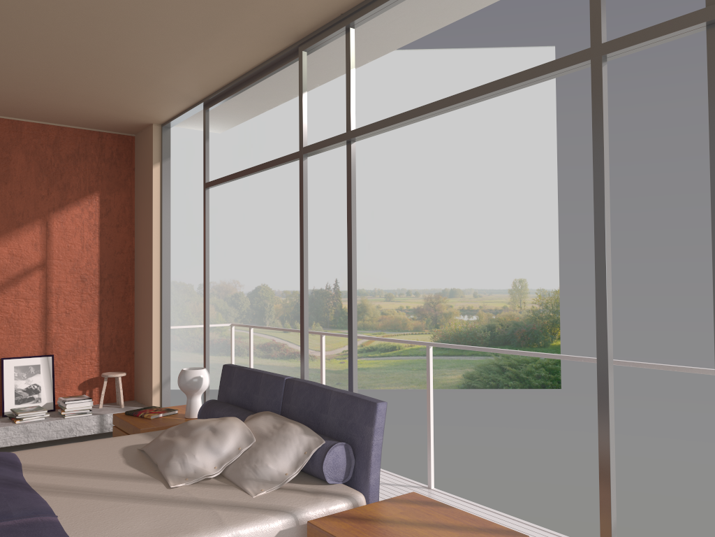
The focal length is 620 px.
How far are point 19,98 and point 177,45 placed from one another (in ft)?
6.81

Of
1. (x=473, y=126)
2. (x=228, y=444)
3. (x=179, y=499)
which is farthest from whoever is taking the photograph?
(x=473, y=126)

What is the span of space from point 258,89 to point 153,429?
9.47 feet

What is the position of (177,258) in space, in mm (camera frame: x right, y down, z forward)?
(-6838, -384, 23459)

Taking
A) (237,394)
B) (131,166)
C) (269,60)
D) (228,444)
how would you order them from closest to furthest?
(228,444), (237,394), (269,60), (131,166)

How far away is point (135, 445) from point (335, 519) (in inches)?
65.6

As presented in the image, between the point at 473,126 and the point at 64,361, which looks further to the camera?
the point at 473,126

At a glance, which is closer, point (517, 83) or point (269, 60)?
point (517, 83)

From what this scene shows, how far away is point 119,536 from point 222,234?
21.7 meters

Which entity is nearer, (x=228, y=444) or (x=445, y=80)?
(x=228, y=444)

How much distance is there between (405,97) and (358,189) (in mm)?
3884

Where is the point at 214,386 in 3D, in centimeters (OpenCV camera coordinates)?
(-539, 442, 2326)

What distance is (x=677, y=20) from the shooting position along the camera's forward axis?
220cm

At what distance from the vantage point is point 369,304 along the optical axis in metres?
23.1

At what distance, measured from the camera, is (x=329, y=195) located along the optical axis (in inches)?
916

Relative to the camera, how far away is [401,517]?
2.45 metres

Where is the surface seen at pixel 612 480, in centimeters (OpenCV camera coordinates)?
(98, 82, 239)

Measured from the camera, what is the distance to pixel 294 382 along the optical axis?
3.46m

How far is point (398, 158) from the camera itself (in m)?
23.2

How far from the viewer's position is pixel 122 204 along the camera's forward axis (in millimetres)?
6682

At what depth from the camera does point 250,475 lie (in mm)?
2839

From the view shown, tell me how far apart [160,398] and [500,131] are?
1941 centimetres

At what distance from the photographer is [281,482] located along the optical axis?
9.12 ft
